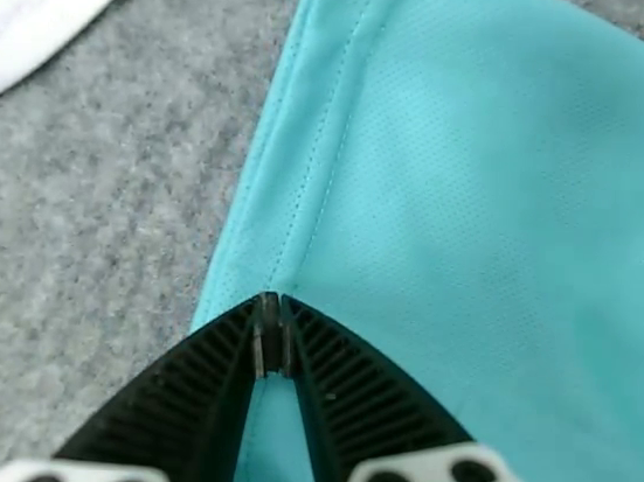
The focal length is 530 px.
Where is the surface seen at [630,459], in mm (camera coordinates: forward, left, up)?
(146, -81, -58)

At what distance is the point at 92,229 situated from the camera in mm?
129

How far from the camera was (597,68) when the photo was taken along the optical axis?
0.135 m

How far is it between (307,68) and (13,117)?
0.071 meters

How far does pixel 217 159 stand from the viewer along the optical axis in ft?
0.430

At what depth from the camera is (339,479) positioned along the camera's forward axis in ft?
0.256

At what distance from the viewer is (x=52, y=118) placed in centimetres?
12.5

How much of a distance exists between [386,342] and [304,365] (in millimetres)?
41

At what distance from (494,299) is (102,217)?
0.101 meters

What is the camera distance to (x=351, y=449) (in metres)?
0.084

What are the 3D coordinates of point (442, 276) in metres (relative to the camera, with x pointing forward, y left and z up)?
(0.137, -0.031, -0.009)

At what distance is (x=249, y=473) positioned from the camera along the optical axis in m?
0.134

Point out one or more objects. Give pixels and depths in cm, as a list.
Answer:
- white shirt (8,7): 11.8 cm
- teal shirt (499,181): 13.6 cm

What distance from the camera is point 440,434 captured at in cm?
8.7

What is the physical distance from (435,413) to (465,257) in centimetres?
5.6
